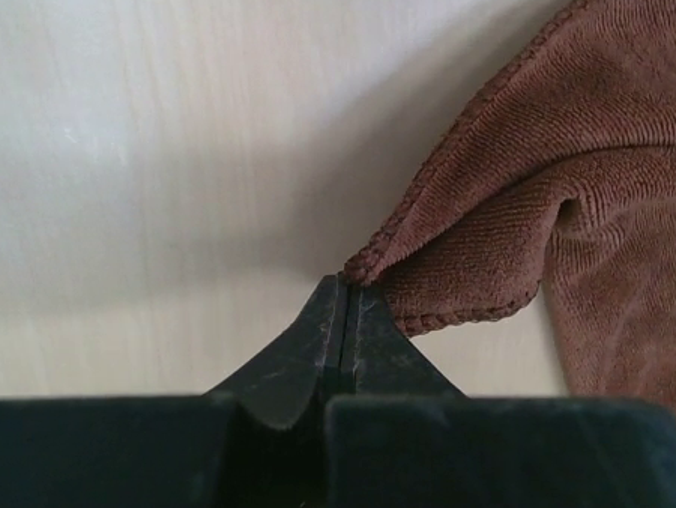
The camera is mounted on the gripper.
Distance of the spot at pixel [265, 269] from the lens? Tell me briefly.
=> The spot at pixel [265, 269] appears at a camera distance of 16.5 cm.
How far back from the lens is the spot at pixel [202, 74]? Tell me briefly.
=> Relative to the camera, the spot at pixel [202, 74] sits at a depth of 13.7 cm.
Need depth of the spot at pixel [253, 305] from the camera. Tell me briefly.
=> The spot at pixel [253, 305] appears at a camera distance of 17.0 cm.
